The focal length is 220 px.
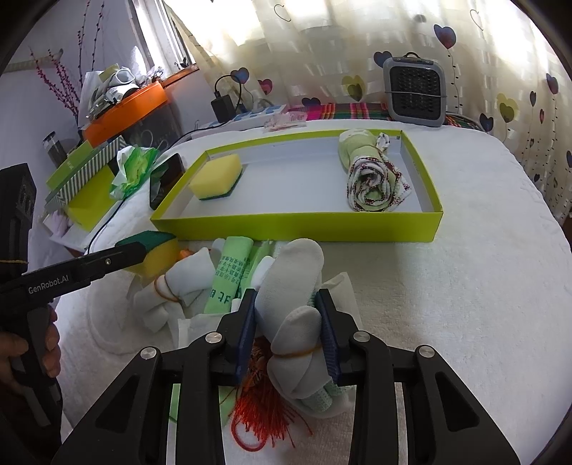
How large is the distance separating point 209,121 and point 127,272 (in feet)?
1.643

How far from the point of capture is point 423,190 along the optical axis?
0.166m

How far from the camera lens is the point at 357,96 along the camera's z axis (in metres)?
0.428

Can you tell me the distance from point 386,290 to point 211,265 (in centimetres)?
13.0

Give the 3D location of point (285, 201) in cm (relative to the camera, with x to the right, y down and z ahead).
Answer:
(0.2, -3.9, 22.0)

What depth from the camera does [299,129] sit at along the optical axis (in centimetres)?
35.2

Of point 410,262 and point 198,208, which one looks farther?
point 198,208

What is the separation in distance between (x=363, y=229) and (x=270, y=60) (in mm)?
502

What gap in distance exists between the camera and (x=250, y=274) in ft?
0.507

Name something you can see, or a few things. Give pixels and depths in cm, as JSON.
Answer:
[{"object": "held sponge", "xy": [161, 259], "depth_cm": 17.2}, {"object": "rolled green towel", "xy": [372, 172], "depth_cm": 15.2}, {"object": "red tassel", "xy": [265, 419], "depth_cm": 9.6}]

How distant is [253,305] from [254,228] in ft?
0.283

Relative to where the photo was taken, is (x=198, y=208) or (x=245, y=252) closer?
(x=245, y=252)

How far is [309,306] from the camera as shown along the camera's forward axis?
0.325 ft

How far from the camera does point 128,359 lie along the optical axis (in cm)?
14.2

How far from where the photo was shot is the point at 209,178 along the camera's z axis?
0.780 feet

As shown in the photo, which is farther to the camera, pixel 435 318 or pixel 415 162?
pixel 415 162

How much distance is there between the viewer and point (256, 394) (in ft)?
0.340

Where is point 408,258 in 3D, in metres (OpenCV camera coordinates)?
(0.095, 0.014, 0.150)
